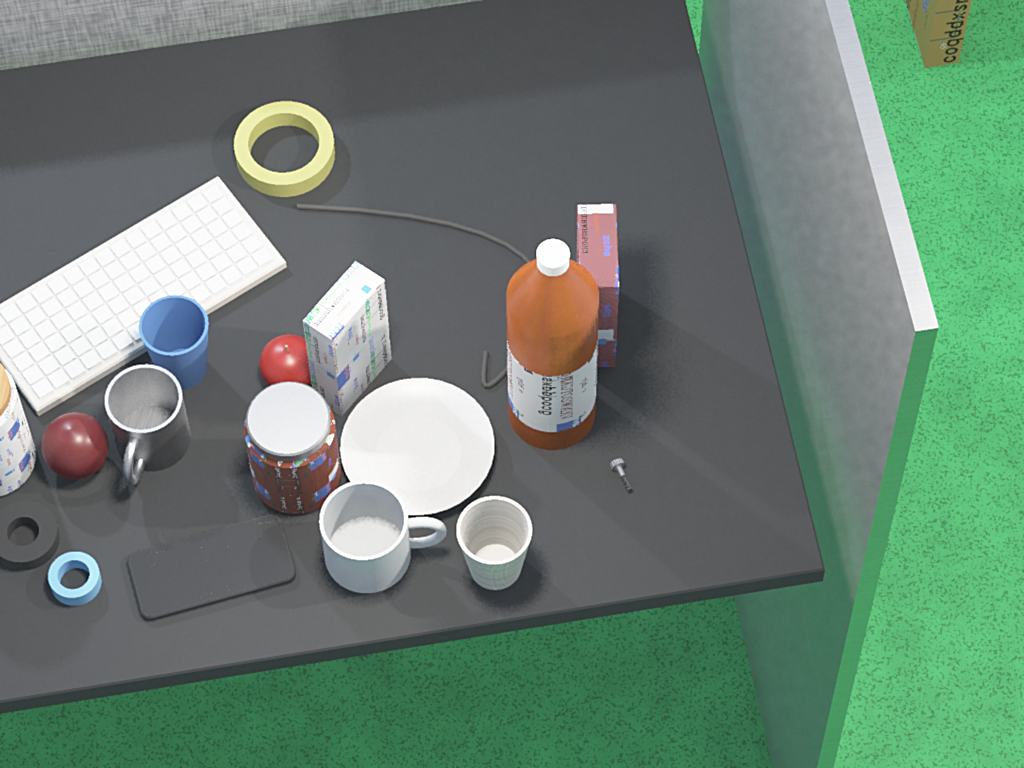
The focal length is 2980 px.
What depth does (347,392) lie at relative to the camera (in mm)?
2996

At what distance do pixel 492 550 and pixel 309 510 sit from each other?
187 millimetres

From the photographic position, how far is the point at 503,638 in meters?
3.833

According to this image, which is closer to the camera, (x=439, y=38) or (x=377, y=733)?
(x=439, y=38)

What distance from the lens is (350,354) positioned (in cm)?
294.4

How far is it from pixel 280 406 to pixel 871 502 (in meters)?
0.575

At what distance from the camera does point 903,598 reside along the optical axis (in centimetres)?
385.6

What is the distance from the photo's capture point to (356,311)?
289.4cm

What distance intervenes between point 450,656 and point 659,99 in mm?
933

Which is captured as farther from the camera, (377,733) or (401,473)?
(377,733)

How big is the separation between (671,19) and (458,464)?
59.2cm

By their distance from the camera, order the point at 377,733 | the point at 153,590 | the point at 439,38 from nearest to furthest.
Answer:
1. the point at 153,590
2. the point at 439,38
3. the point at 377,733

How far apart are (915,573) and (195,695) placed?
3.096 ft

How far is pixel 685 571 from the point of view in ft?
9.629

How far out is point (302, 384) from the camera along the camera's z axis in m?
2.894

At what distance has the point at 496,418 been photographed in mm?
3018

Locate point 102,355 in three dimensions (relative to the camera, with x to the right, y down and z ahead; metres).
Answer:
(-0.418, -0.029, 3.037)

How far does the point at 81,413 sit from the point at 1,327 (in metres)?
0.159

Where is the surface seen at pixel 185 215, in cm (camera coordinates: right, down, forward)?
(-34.2, -17.6, 311.7)

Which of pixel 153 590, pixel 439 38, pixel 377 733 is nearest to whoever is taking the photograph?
pixel 153 590

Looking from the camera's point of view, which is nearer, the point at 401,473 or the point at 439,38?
the point at 401,473

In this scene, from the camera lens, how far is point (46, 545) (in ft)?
9.622

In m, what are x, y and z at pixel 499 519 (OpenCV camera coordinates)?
(-0.012, 0.132, 2.910)
